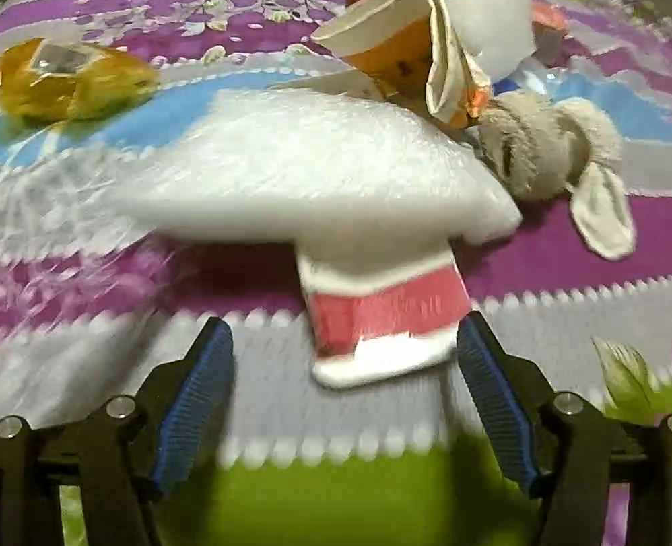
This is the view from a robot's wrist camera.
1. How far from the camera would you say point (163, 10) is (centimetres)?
25
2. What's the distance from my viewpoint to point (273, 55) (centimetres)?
22
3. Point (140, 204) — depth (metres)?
0.11
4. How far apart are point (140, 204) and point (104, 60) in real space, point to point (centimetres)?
13
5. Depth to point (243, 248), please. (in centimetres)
15
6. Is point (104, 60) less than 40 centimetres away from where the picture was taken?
Yes
